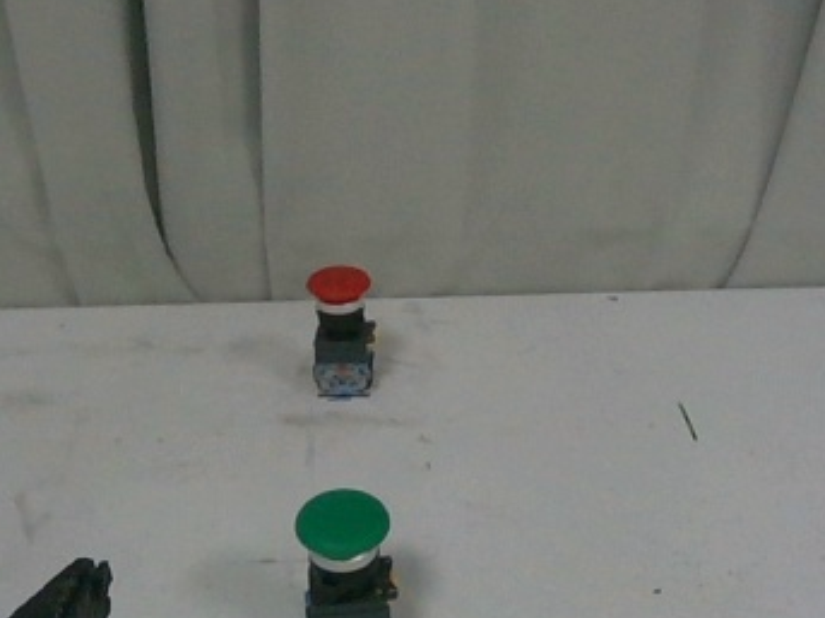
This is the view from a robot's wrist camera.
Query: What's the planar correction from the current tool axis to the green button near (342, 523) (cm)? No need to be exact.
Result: Left: 3 cm and down: 20 cm
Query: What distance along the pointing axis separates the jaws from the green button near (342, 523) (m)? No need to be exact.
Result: 0.24 m
